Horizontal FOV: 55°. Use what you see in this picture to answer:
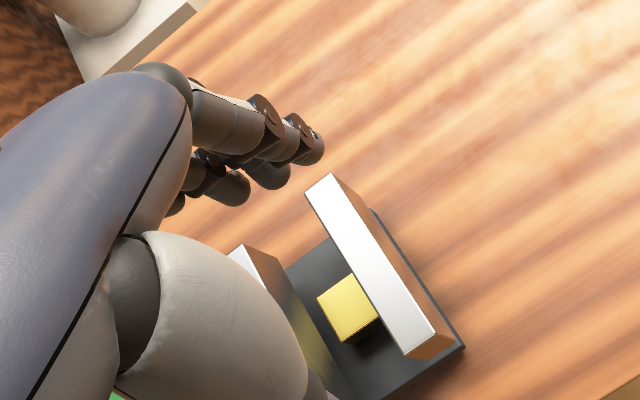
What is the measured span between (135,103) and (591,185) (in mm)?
403

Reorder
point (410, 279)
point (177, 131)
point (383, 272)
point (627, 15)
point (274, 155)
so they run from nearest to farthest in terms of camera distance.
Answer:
point (177, 131)
point (274, 155)
point (383, 272)
point (410, 279)
point (627, 15)

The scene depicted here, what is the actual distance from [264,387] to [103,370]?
0.032 meters

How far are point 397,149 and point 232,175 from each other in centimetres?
30.9

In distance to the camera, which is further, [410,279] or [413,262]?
[413,262]

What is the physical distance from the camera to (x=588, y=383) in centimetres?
41.2

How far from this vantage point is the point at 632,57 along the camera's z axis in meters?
0.460

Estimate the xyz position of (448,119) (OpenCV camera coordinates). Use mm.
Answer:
(107, -67, 506)

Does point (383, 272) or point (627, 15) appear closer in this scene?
point (383, 272)

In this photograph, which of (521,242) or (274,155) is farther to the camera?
(521,242)

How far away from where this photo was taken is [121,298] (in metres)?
0.093

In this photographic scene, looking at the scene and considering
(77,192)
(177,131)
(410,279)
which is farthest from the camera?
(410,279)

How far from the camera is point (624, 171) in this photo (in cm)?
44.0

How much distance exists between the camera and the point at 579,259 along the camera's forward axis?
43.6 cm

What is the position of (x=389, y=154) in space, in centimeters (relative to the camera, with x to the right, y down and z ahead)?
(5.9, -3.9, 51.9)

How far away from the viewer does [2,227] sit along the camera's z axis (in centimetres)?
8.5

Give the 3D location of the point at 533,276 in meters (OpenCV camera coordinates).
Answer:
(0.156, 0.056, 0.445)

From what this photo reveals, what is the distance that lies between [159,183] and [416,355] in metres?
0.294

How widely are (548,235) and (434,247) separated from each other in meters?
0.085

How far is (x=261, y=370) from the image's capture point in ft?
0.351

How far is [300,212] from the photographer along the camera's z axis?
21.17 inches

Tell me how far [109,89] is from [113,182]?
0.091ft

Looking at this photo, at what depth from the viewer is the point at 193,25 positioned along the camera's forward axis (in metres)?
0.654
